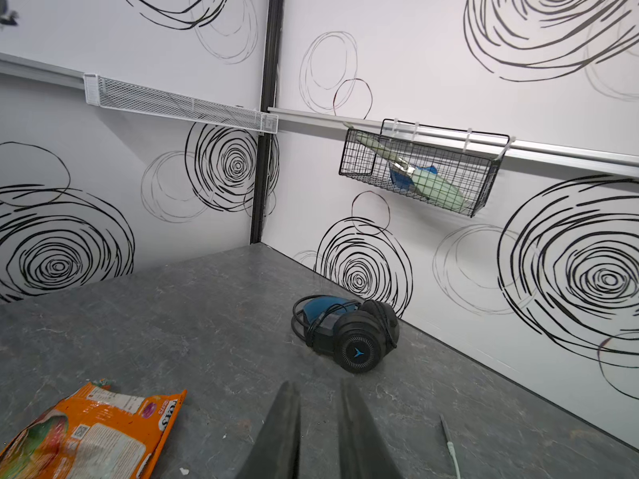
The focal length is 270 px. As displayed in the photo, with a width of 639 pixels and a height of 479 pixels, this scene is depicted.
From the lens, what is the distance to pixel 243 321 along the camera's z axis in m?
0.569

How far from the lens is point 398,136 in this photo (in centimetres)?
62.1

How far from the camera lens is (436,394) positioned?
0.485 metres

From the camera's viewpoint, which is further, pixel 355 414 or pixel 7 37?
pixel 7 37

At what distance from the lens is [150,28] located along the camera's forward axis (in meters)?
0.590

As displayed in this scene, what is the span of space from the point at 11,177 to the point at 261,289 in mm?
527

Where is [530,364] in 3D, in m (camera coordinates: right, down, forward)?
(0.439, 0.244, 0.562)

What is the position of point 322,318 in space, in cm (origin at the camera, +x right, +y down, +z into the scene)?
(0.5, 13.8, 50.2)

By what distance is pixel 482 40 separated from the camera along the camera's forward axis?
0.526m

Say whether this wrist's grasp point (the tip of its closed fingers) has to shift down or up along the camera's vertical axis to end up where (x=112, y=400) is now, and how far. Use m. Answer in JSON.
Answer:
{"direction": "down", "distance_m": 0.128}

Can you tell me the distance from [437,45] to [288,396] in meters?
0.708

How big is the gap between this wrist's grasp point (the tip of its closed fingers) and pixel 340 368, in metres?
0.443

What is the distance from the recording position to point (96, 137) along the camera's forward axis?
0.578 m

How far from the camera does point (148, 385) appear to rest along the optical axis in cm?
40.1

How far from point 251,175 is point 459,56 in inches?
26.18

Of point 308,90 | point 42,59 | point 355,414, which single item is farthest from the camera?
point 308,90

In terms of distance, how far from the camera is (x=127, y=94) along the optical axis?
537 mm

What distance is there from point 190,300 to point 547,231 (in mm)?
747

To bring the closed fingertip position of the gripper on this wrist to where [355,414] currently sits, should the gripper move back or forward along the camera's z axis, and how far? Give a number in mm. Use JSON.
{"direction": "back", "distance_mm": 21}

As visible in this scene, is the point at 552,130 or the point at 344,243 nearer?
the point at 552,130

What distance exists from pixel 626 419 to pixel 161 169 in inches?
43.13

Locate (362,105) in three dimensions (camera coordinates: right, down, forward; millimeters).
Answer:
(111, -332, 706)

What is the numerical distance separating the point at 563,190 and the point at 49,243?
103.4cm

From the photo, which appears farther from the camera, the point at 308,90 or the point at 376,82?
the point at 308,90

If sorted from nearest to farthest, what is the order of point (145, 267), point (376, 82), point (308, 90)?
1. point (376, 82)
2. point (145, 267)
3. point (308, 90)

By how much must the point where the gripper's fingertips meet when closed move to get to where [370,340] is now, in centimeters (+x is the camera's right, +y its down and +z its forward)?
(8.9, 11.2, 36.7)

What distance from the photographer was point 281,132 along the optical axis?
90.4 cm
